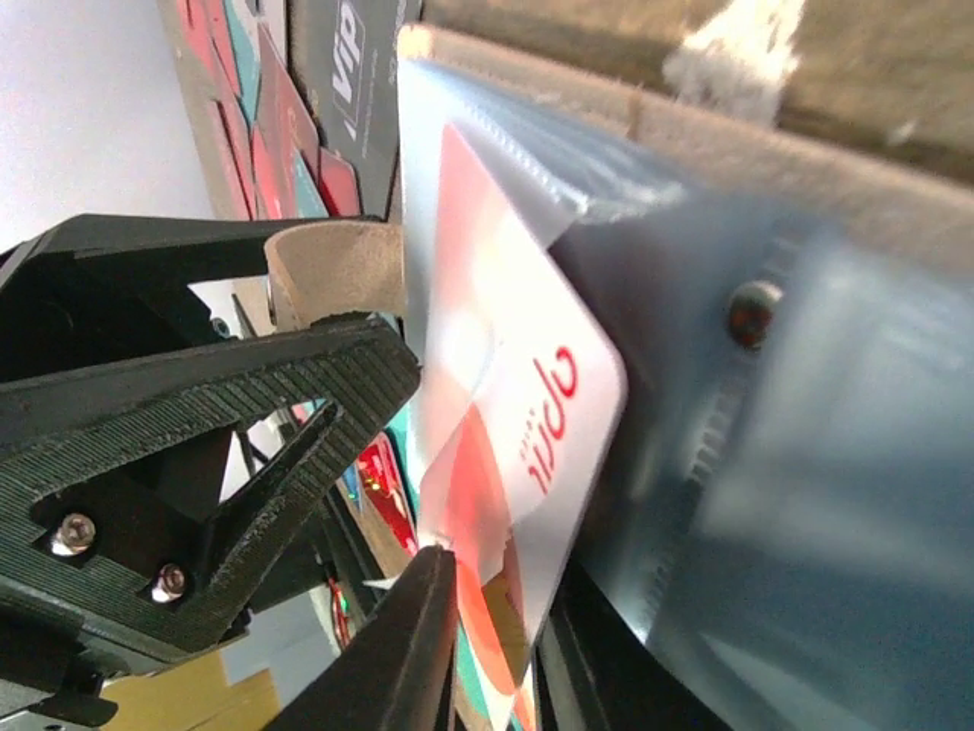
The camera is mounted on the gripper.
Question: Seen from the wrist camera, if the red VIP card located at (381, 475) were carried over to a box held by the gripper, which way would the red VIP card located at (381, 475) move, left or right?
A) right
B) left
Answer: A

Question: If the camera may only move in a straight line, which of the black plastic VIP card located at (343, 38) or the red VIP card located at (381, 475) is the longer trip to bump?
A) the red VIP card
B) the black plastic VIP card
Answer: A

